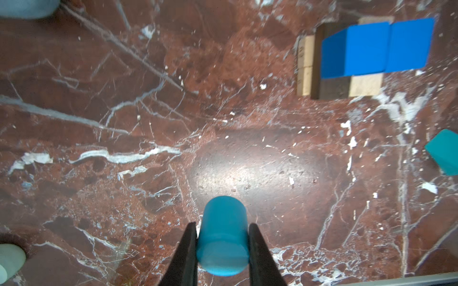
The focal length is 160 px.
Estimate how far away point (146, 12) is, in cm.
15.1
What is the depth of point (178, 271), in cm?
6.2
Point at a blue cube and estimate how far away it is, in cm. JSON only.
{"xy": [355, 49], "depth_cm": 11.1}
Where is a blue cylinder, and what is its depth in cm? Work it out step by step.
Position in the image: (223, 252)
Edge pixels: (199, 236), (247, 236)
Apparent span = 247 − 199 = 48 px
Physical span ≈ 2.6 cm
Distance from the camera = focal length × physical span ÷ apparent span = 160 × 2.6 ÷ 48 = 8.7 cm
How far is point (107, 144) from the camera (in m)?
0.181
